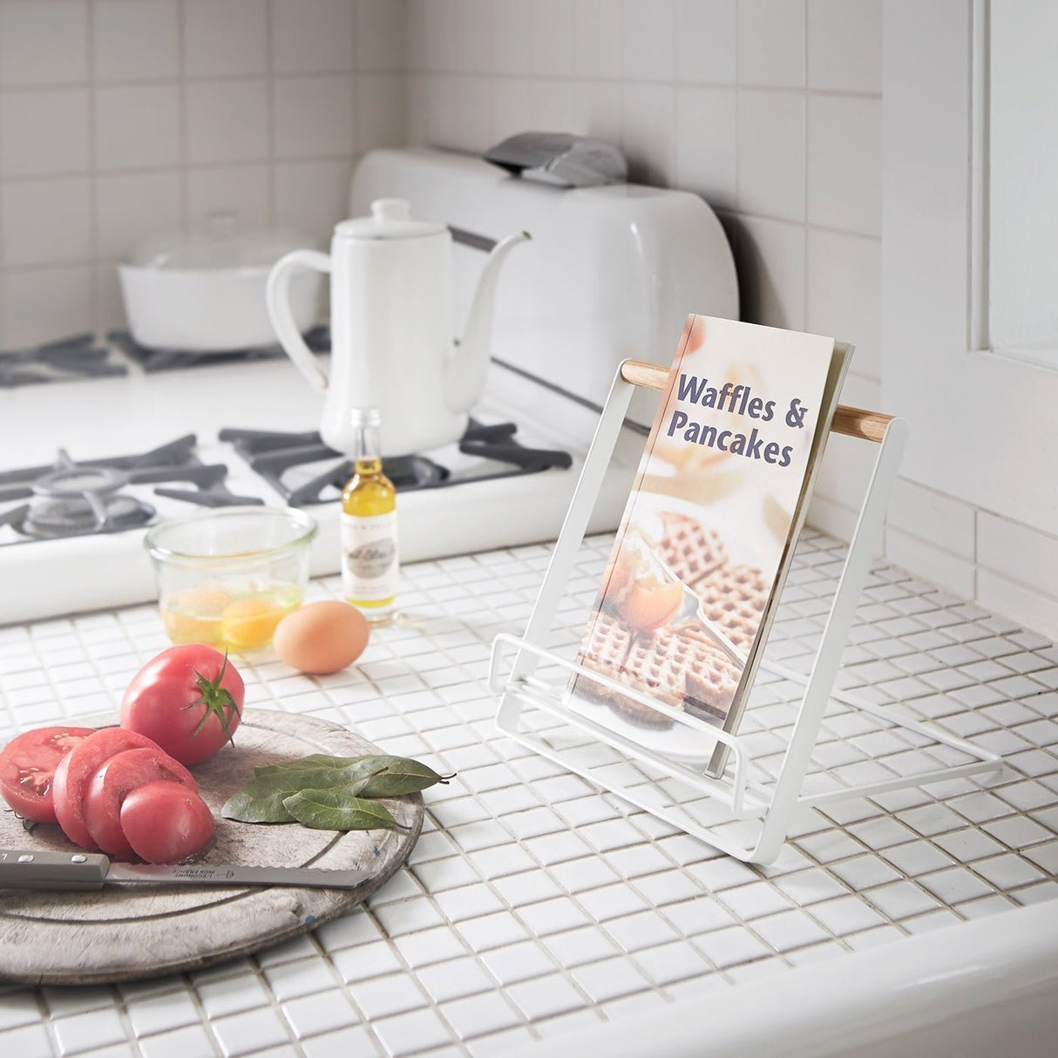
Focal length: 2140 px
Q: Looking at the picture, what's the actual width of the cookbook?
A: 0.09 m
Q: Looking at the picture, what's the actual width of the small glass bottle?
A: 0.03 m
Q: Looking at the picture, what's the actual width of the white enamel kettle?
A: 0.18 m
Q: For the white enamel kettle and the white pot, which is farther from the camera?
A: the white pot
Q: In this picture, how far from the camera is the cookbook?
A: 1.13 m
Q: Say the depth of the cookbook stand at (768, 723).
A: 1.23 m
